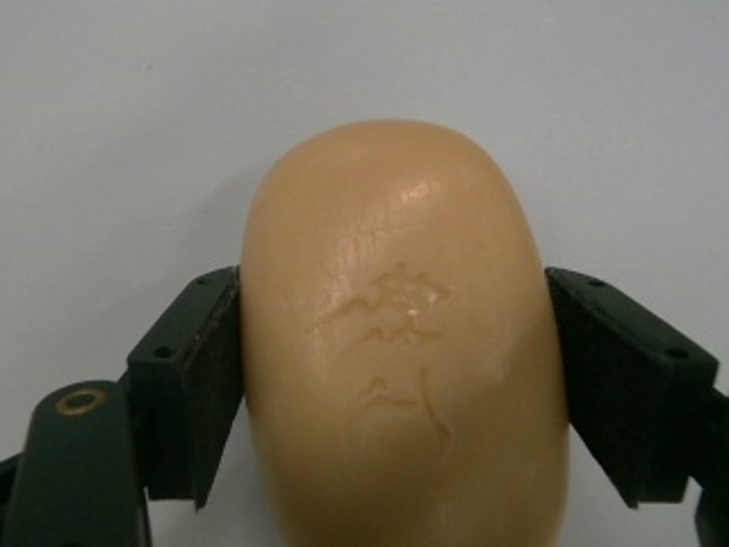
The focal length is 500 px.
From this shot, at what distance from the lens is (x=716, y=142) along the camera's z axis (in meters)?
0.147

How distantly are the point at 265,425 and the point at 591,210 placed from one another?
0.347 ft

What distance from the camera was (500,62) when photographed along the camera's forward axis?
153mm

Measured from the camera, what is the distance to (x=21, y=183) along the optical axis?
5.12 inches

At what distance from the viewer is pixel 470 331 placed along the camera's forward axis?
0.077 metres

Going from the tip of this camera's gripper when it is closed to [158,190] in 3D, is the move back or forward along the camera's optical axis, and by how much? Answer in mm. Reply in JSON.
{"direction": "forward", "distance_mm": 18}

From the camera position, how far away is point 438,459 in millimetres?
74

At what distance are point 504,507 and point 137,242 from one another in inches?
4.12

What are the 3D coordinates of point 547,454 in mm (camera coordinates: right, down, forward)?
(29, 29, 80)

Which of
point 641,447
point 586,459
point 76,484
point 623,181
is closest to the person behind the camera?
point 76,484

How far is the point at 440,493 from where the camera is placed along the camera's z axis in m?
0.074

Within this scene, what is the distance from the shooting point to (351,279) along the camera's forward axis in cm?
7.8

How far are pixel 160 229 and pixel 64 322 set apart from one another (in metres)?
0.033

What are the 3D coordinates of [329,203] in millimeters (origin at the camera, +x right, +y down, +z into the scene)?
(-6, -12, 83)

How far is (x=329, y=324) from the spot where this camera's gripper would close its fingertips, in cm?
3.8

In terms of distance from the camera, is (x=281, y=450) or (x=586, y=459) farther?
(x=586, y=459)

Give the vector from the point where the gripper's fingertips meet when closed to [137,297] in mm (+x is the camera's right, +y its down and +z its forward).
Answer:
(-61, -2, 8)

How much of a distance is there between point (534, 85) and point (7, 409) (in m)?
0.166

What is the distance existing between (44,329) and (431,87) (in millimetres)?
124

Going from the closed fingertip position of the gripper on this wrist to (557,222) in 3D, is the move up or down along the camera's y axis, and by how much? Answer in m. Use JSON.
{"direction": "up", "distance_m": 0.021}

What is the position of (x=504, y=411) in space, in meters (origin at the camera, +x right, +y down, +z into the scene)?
(0.021, 0.021, 0.077)

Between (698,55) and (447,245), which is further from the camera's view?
(698,55)

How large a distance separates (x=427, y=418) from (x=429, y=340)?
1.2 cm

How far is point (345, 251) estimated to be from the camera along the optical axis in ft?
0.261

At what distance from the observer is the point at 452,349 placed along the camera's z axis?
7.6cm

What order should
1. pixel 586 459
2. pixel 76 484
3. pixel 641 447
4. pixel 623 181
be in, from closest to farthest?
1. pixel 76 484
2. pixel 641 447
3. pixel 586 459
4. pixel 623 181

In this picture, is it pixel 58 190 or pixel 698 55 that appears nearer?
pixel 58 190
